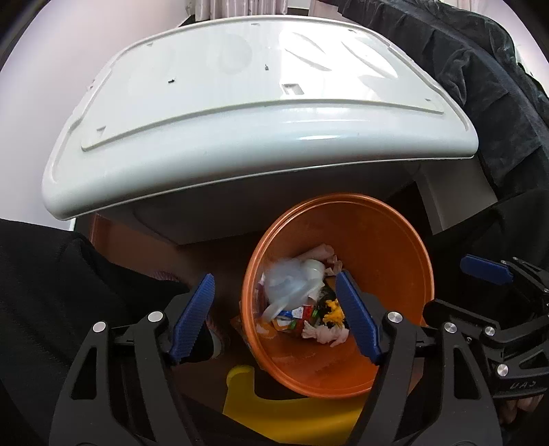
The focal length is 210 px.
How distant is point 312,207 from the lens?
0.781ft

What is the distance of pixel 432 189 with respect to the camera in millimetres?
406

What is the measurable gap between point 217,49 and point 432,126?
12.88 inches

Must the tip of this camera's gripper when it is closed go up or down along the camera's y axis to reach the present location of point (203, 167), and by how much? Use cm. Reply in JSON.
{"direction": "up", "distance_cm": 7.7}

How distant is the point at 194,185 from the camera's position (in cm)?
15.8

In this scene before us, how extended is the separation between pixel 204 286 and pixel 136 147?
0.492ft

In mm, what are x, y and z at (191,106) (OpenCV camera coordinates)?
(-85, -117, 175)

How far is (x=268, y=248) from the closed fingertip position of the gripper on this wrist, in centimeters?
9.5

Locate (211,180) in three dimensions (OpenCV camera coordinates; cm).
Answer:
(-5.1, -3.3, 15.9)

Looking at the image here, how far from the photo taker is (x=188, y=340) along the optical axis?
2.85 inches

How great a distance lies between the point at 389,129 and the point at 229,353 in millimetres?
499

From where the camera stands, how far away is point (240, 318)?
42.1 cm

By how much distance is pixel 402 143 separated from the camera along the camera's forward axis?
0.175 meters

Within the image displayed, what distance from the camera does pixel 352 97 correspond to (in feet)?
0.640

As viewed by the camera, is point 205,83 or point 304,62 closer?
point 205,83

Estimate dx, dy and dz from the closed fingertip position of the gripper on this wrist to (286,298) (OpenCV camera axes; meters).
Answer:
(0.020, 0.108, 0.249)

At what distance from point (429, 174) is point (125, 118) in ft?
1.956

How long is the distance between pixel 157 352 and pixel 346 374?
25.4 centimetres

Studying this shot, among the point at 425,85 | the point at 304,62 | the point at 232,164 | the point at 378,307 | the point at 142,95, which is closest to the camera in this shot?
the point at 378,307

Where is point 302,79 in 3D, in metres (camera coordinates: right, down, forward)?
(0.030, -0.165, 0.202)

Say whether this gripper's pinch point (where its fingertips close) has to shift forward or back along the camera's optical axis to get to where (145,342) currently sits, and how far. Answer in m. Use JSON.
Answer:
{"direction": "back", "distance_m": 0.076}

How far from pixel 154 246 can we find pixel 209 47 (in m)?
0.481

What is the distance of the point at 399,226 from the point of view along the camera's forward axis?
241mm

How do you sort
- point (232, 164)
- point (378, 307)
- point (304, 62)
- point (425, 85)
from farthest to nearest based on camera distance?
point (425, 85) > point (304, 62) > point (232, 164) > point (378, 307)

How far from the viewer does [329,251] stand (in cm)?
40.1

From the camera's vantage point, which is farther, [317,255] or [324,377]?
[317,255]

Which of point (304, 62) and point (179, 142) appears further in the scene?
point (304, 62)
